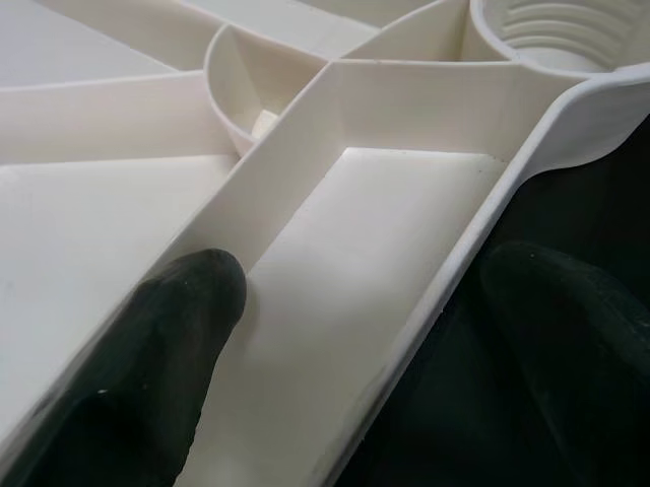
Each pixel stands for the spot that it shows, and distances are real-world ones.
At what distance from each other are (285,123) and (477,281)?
64 millimetres

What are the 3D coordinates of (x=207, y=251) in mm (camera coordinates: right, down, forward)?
(-25, 2, 86)

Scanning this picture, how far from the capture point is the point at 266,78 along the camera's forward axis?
0.455 feet

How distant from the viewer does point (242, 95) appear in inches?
5.36

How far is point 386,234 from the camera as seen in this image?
11.6 centimetres

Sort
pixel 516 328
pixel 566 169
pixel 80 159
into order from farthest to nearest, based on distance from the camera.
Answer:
1. pixel 80 159
2. pixel 566 169
3. pixel 516 328

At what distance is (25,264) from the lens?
132mm

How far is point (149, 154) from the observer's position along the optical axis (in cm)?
15.0

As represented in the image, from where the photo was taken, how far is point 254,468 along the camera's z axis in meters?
0.083

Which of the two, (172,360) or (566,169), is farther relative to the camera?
(566,169)

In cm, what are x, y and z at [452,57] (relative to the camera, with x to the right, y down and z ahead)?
(3.9, -5.9, 13.1)

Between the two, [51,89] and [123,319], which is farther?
[51,89]

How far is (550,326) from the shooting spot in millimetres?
75

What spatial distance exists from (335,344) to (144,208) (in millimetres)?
85

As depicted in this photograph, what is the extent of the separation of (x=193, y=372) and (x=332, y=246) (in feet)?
0.183

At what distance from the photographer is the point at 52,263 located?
13.3 cm

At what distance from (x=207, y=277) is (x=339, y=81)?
0.069 metres

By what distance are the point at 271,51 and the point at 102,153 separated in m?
0.076

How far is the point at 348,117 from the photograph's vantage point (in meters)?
0.128

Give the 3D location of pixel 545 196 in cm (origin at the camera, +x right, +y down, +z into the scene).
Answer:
(5.9, -1.2, 11.2)

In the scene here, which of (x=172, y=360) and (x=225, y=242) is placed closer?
(x=172, y=360)

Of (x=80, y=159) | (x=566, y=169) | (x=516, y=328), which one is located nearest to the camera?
(x=516, y=328)

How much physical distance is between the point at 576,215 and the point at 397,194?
48 millimetres
